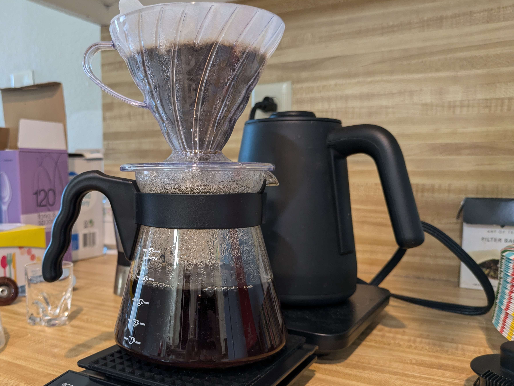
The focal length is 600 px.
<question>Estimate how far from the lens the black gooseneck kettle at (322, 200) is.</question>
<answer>Around 20.4 inches</answer>
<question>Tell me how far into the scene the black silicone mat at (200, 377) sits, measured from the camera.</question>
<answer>Around 16.0 inches</answer>
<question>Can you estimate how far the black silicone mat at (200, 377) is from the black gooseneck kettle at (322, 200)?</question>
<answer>Around 7.9 inches</answer>
